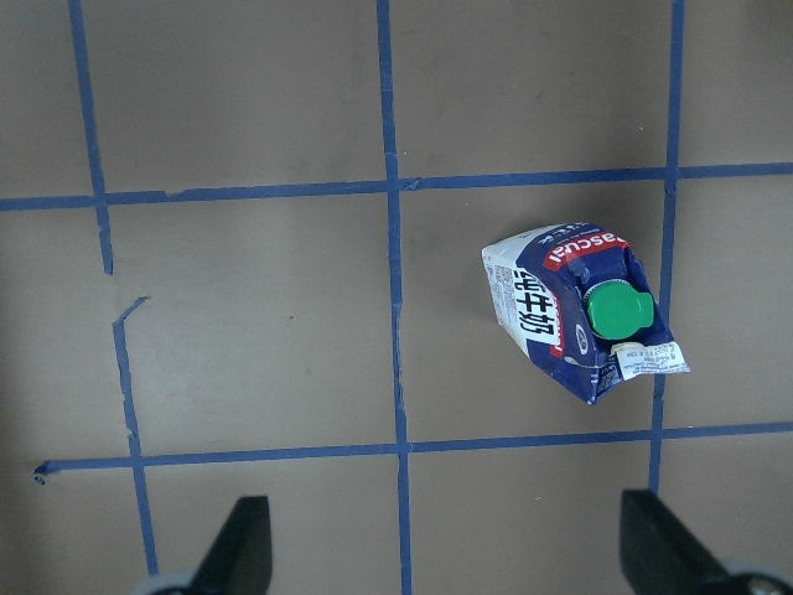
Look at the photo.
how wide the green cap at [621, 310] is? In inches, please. I'd estimate 1.4 inches.
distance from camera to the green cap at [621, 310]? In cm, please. Close to 31.3 centimetres.
